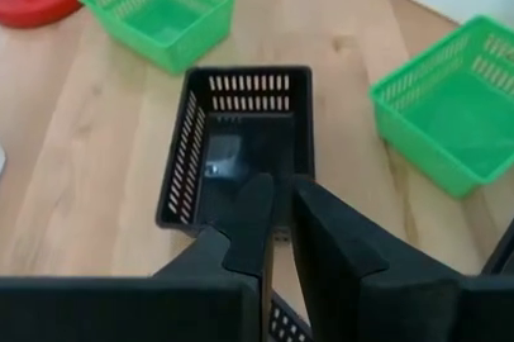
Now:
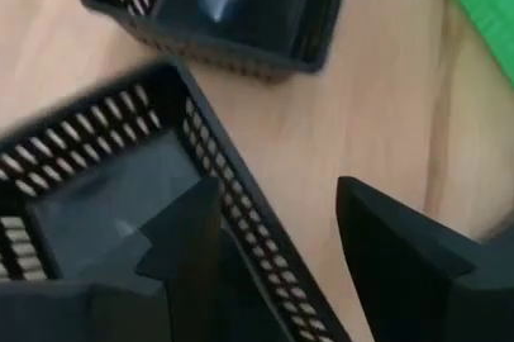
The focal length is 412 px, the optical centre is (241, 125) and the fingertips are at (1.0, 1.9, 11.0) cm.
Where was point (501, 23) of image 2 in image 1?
[424, 159]
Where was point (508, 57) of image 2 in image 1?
[439, 180]
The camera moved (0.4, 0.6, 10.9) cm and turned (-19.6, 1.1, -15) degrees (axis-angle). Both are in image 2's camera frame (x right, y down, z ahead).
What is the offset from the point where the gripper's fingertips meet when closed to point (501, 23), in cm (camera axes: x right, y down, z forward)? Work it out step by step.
Same point in image 1: (424, 159)
Lens distortion: small
Without the rotation = (424, 159) rotated by (19.6, -1.1, 15) degrees = (420, 64)
Shift in x = 420 − 501 = -81 px
Pixels from centre = 420 − 241 = 179 px
Depth = (focal length × move right − pixels from centre × move ahead) / shift = (412 × 0.4 − 179 × 10.9) / (-81) = (164.8 − 1951.1) / (-81) = -1786.3 / (-81) = 22.1 cm
Right of the camera ≈ 14.2 cm
Down from the camera ≈ -5.5 cm
Offset = (right, down, depth) − fingertips = (14.2, -5.5, 22.1) − (1.0, 1.9, 11.0) = (13.2, -7.4, 11.1) cm
Between the fingers? no
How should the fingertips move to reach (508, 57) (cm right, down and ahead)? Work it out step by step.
Same point in image 1: (439, 180)
Lens distortion: small
Without the rotation = (439, 180) rotated by (19.6, -1.1, 15) degrees = (426, 88)
Shift in x = 426 − 508 = -82 px
Pixels from centre = 426 − 241 = 185 px
Depth = (focal length × move right − pixels from centre × move ahead) / shift = (412 × 0.4 − 185 × 10.9) / (-82) = (164.8 − 2016.5) / (-82) = -1851.7 / (-82) = 22.6 cm
Right of the camera ≈ 14.8 cm
Down from the camera ≈ -3.8 cm
Offset = (right, down, depth) − fingertips = (14.8, -3.8, 22.6) − (1.0, 1.9, 11.0) = (13.8, -5.7, 11.6) cm
Between the fingers? no
